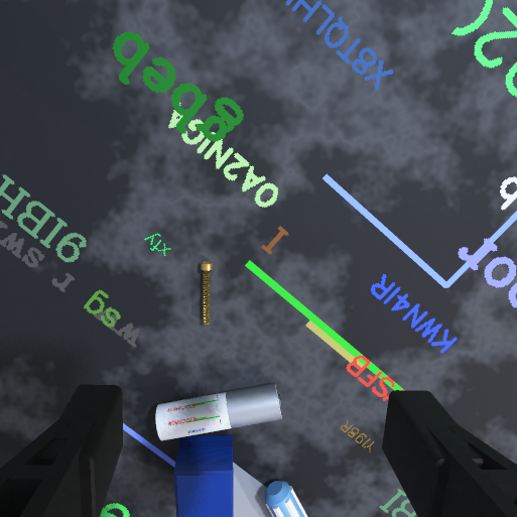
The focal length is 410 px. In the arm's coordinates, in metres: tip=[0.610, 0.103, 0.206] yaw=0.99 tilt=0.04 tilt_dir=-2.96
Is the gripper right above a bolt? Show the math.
Bolt: at (206, 290)
Where the gripper would land: (243, 271)
Gap right in the image ≈ -0.019 m
Gap up in the image ≈ -0.010 m
Image right, in the arm's axes = (cos(yaw), sin(yaw)) = (cos(0.99), sin(0.99)) = (0.549, 0.836)
Image up, in the arm's axes = (-sin(yaw), cos(yaw)) = (-0.836, 0.549)
Move = gap right × image right + gap up × image up = -0.019 × (0.549, 0.836) + (-0.010) × (-0.836, 0.549) = (-0.002, -0.021) m
New position = tip + move = (0.610, 0.103) + (-0.002, -0.021) = (0.608, 0.082) m
Distance to move = √((-0.002)² + (-0.021)²) = 0.021 m
Lined up (within 0.02 m)? 0.021 ≥ 0.02, so no
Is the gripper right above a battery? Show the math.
Battery: at (218, 411)
Where the gripper would land: (243, 271)
Gap right in the image ≈ -0.010 m
Gap up in the image ≈ -0.071 m
Image right, in the arm's axes = (cos(yaw), sin(yaw)) = (cos(0.99), sin(0.99)) = (0.549, 0.836)
Image up, in the arm's axes = (-sin(yaw), cos(yaw)) = (-0.836, 0.549)
Move = gap right × image right + gap up × image up = -0.010 × (0.549, 0.836) + (-0.071) × (-0.836, 0.549) = (0.054, -0.047) m
New position = tip + move = (0.610, 0.103) + (0.054, -0.047) = (0.664, 0.056) m
Distance to move = √(0.054² + (-0.047)²) = 0.072 m
Lined up (within 0.02 m)? 0.072 ≥ 0.02, so no
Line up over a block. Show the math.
Block: at (205, 477)
Where the gripper would land: (243, 271)
Gap right in the image ≈ -0.015 m
Gap up in the image ≈ -0.099 m
Image right, in the arm's axes = (cos(yaw), sin(yaw)) = (cos(0.99), sin(0.99)) = (0.549, 0.836)
Image up, in the arm's axes = (-sin(yaw), cos(yaw)) = (-0.836, 0.549)
Move = gap right × image right + gap up × image up = -0.015 × (0.549, 0.836) + (-0.099) × (-0.836, 0.549) = (0.075, -0.067) m
New position = tip + move = (0.610, 0.103) + (0.075, -0.067) = (0.685, 0.036) m
Distance to move = √(0.075² + (-0.067)²) = 0.101 m
Lined up already (within 0.02 m)? 0.101 ≥ 0.02, so no
